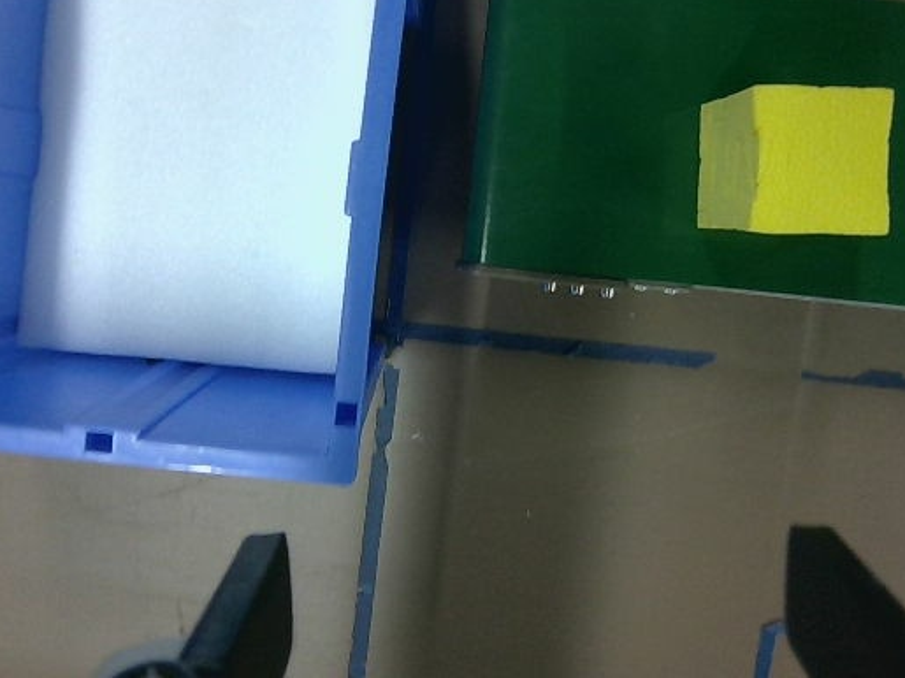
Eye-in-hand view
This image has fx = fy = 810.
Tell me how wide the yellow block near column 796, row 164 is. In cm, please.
8.1cm
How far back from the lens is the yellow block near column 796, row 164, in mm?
321mm
